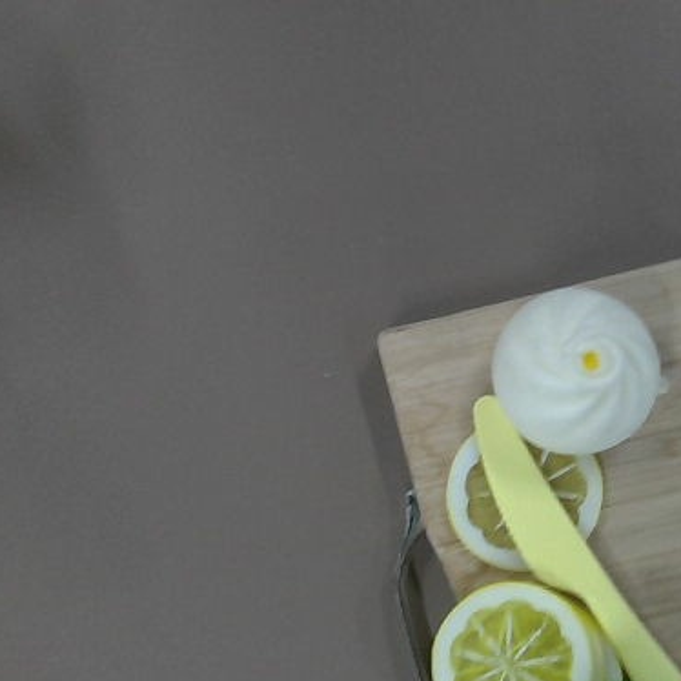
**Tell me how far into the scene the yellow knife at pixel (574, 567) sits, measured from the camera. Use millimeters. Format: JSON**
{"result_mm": 312}

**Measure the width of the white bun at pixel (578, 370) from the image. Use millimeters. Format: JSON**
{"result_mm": 56}

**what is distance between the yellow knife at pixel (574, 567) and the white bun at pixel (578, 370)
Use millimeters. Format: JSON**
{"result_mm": 76}

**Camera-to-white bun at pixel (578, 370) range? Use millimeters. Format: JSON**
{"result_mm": 283}

